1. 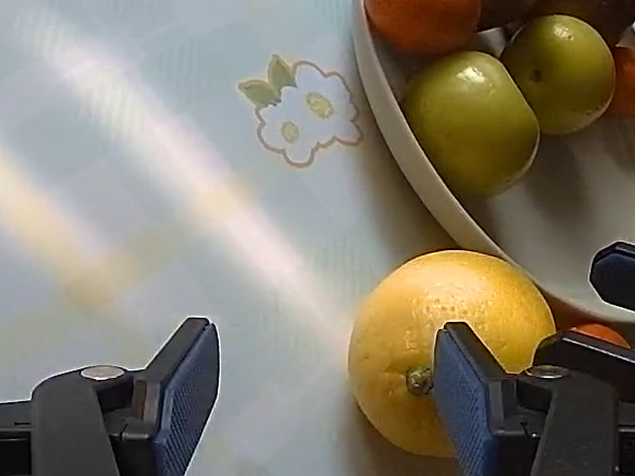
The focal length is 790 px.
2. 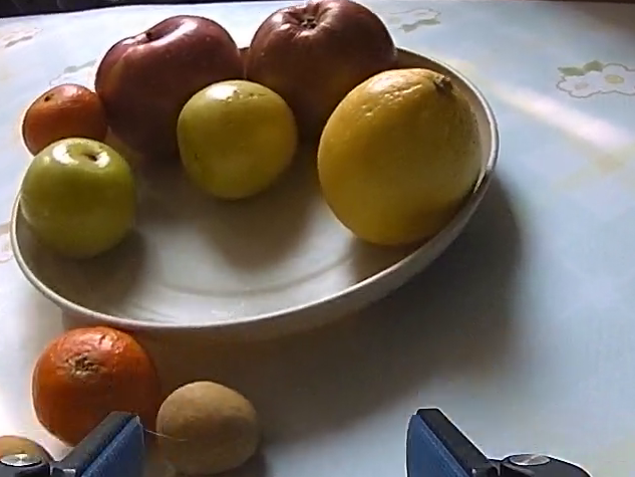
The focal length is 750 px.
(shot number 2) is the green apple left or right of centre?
left
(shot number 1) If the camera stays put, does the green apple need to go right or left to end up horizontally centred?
left
